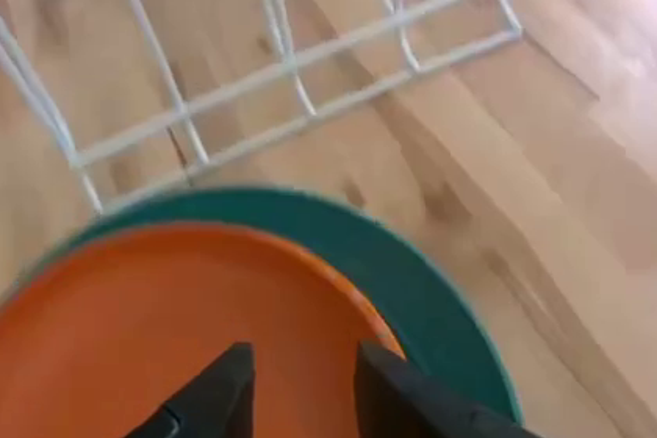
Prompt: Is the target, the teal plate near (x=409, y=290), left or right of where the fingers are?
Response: right

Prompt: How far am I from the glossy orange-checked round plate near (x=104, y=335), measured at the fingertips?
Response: 144 millimetres

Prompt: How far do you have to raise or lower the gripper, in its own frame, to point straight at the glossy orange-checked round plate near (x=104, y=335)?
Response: 48 millimetres down

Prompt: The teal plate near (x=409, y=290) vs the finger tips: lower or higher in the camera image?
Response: higher

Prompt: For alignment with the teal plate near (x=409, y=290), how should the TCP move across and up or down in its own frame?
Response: 47 millimetres right, then 26 millimetres down

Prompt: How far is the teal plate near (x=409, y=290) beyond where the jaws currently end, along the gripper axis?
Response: 105 millimetres

